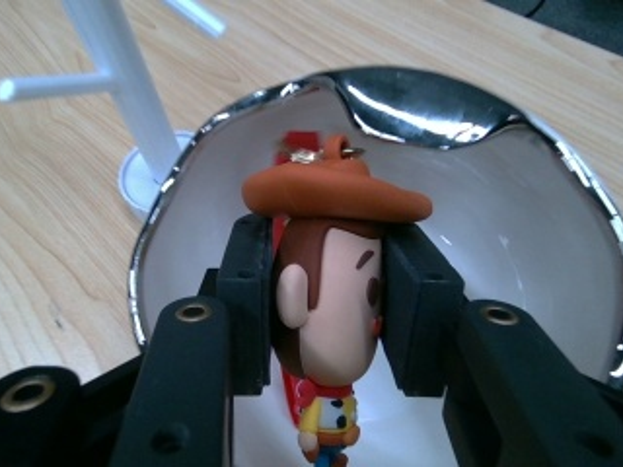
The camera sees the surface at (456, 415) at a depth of 7 cm.
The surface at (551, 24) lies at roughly 130 cm from the camera.
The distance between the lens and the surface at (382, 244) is 9 cm.
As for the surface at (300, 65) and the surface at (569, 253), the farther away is the surface at (300, 65).
